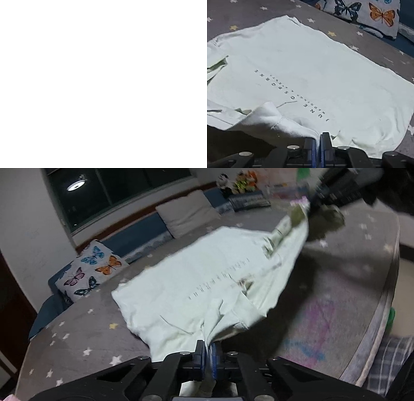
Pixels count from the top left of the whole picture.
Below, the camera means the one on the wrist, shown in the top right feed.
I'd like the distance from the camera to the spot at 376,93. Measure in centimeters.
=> 39.3cm.
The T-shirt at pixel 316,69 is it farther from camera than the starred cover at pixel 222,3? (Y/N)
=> N.
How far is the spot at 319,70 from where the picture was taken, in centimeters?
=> 40.8cm.
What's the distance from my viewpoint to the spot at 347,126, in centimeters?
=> 31.0cm.
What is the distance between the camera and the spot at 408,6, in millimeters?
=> 1652mm.
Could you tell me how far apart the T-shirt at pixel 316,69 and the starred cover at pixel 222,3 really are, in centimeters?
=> 35.5cm.
